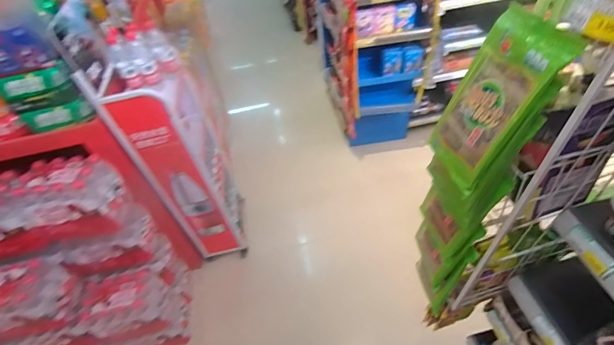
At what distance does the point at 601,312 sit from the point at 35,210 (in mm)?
1457

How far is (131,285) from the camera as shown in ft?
4.25

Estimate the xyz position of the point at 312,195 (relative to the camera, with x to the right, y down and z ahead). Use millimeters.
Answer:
(45, 149, 2260)

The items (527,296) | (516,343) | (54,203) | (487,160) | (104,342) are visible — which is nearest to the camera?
(487,160)

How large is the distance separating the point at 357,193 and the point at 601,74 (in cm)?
171.0

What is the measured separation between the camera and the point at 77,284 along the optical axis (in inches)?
48.60

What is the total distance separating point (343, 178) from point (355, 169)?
11.5 cm

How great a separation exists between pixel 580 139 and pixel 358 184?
5.163 ft

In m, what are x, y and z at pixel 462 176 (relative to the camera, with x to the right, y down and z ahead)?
(0.244, 0.006, 0.521)

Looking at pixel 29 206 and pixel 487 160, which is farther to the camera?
pixel 29 206

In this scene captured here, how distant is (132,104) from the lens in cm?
110.2

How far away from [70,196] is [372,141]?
59.26 inches

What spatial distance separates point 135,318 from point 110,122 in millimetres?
704

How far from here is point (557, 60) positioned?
393 mm

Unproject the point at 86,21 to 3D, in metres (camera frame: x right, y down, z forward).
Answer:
(-0.691, -0.477, 1.101)

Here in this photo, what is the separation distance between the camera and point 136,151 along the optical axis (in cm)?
124.0

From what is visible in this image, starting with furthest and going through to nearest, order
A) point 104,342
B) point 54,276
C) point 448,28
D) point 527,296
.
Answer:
1. point 448,28
2. point 104,342
3. point 54,276
4. point 527,296

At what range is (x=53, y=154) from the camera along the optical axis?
3.686 feet

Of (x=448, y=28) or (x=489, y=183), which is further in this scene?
(x=448, y=28)

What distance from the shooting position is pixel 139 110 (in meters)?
1.12

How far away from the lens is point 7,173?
1.10 m

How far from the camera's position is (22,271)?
1135mm

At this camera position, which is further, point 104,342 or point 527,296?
point 104,342
